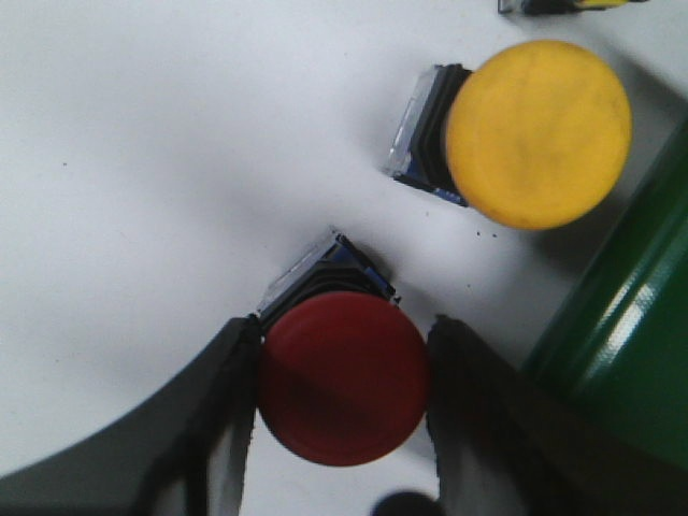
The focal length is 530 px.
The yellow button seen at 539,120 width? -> 1.5 inches or so.
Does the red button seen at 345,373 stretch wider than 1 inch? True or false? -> true
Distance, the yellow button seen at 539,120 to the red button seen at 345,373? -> Approximately 2.6 inches.
